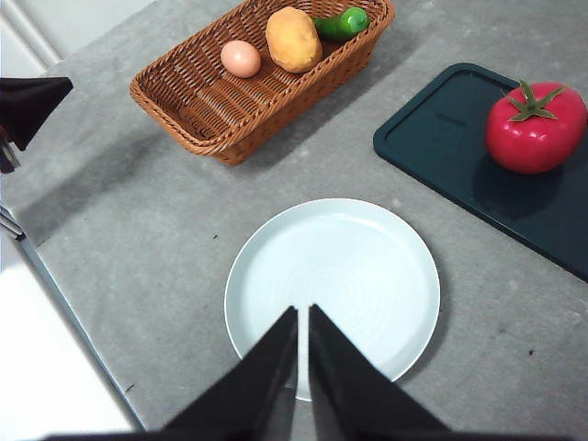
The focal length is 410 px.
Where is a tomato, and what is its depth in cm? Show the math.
Location: (535, 129)
Endpoints: (535, 173), (537, 83)
Size in the image = √((537 - 535)² + (173 - 83)²) = 90 px
Real size ≈ 7.9 cm
Depth = focal length × real size / size in the image = 410 × 7.9 / 90 = 36.0 cm
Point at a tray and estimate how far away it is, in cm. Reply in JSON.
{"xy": [459, 138], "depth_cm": 43.3}
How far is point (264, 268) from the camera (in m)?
0.40
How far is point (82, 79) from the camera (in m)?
0.66
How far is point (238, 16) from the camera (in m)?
0.53
